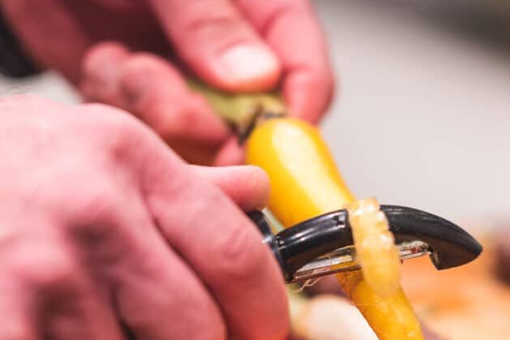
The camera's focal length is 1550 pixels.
- Does a 0.05 meters opening suffice to grasp the vegetable peeler seen at (338, 250) across its width?
- Yes
- What's the camera depth reading for the vegetable peeler seen at (338, 250), in m?
- 0.574 meters
- Tell me how far it is between the yellow carrot seen at (372, 243) and the vegetable peeler seen at (338, 250). In m, please.
- 0.020 meters
